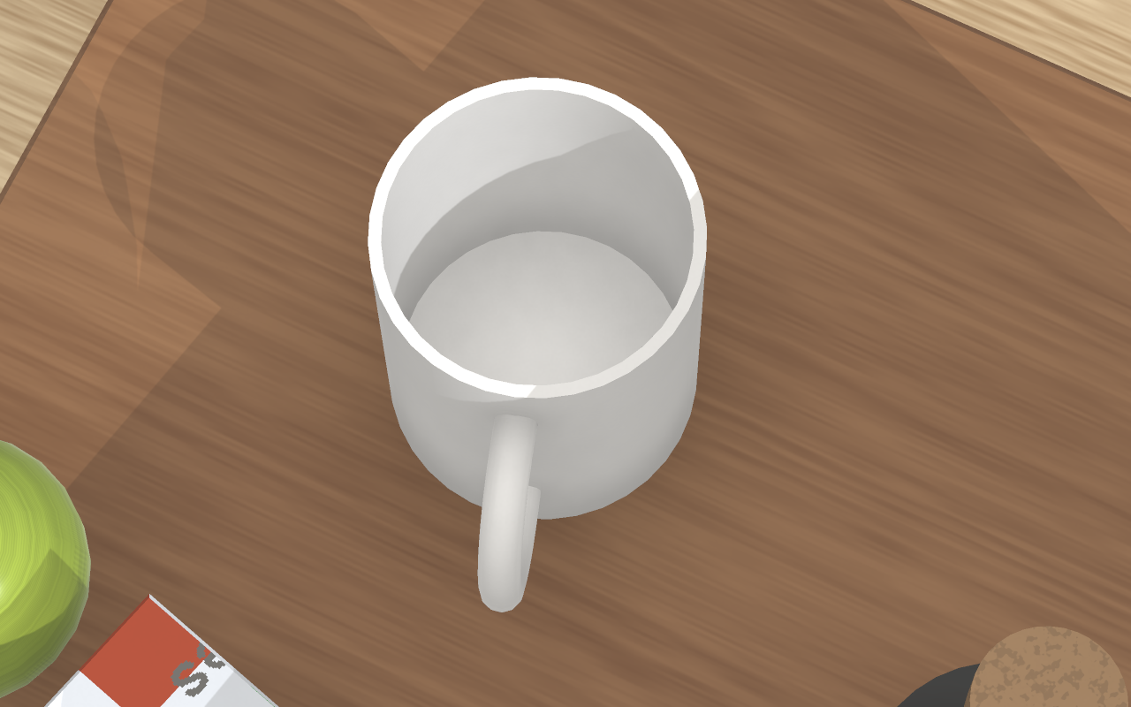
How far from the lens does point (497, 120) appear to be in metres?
0.997

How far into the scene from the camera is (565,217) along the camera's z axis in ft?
3.496

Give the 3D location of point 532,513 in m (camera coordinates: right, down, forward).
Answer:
(-0.008, 0.038, 1.030)

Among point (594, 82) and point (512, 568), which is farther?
point (594, 82)

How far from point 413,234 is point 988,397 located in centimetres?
15.3

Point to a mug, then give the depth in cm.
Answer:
[538,292], 107.2 cm

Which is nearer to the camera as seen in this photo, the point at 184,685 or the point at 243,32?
the point at 184,685

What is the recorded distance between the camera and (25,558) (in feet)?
3.278

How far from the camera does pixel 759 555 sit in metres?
1.055

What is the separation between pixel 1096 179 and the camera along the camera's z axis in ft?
3.556

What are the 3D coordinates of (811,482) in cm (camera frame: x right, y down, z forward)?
(6.1, 3.2, 106.1)

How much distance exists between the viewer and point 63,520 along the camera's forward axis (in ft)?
3.321

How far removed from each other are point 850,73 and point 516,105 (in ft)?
0.439

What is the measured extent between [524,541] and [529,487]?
1.3 centimetres

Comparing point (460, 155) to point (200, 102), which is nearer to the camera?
point (460, 155)

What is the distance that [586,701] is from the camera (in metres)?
1.044

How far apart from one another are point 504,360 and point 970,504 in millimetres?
121

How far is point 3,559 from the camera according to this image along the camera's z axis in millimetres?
997
